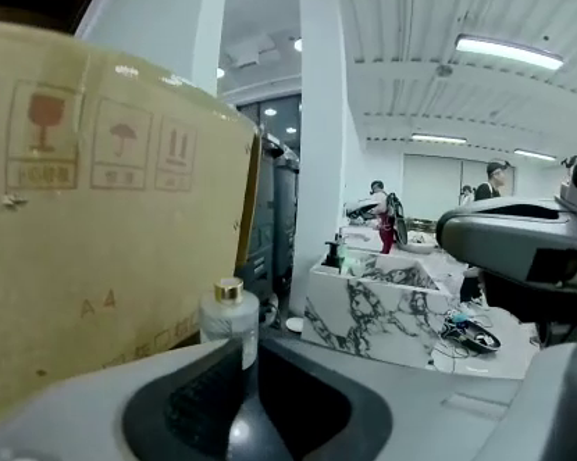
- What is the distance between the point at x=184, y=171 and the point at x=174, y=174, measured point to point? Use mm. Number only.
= 13
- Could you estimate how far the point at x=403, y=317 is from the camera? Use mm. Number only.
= 616
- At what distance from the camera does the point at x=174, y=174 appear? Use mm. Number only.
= 182
